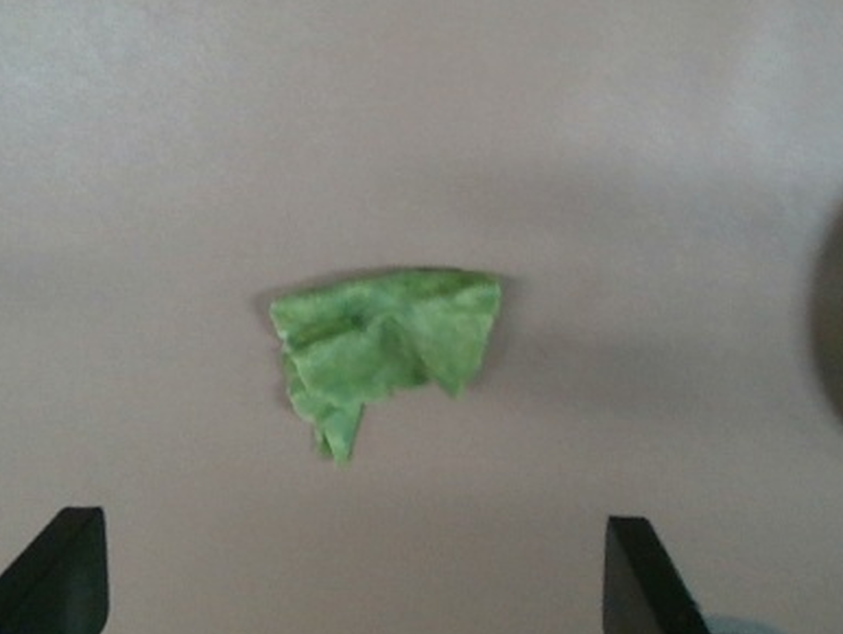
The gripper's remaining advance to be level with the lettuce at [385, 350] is 0.253 m.
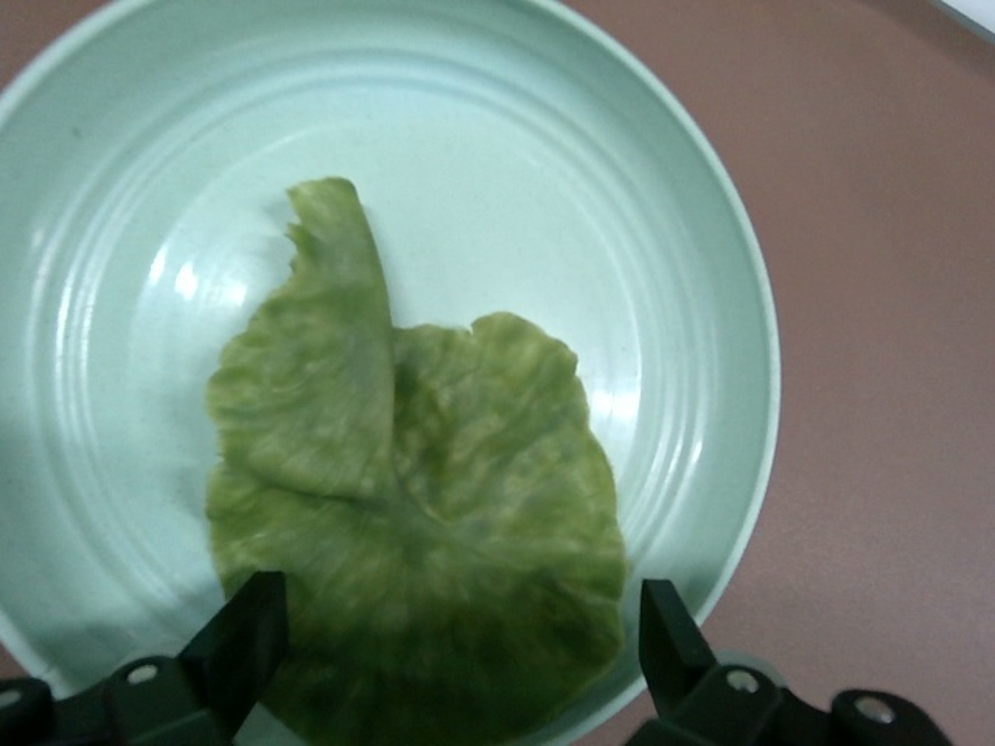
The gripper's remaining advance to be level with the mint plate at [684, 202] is 0.043 m.
